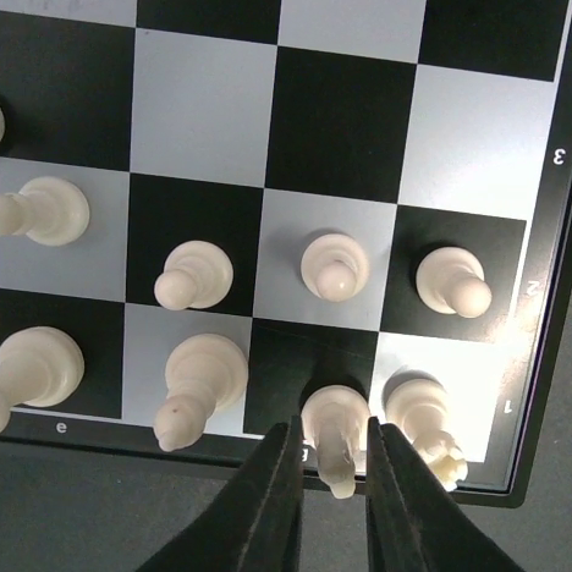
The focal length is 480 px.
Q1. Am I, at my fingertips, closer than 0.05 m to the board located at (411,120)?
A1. no

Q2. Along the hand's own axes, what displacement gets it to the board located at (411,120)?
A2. right 0.016 m, up 0.057 m, forward 0.043 m

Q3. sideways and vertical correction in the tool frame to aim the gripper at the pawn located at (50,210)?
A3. left 0.062 m, up 0.040 m

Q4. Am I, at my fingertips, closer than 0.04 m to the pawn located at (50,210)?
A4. no

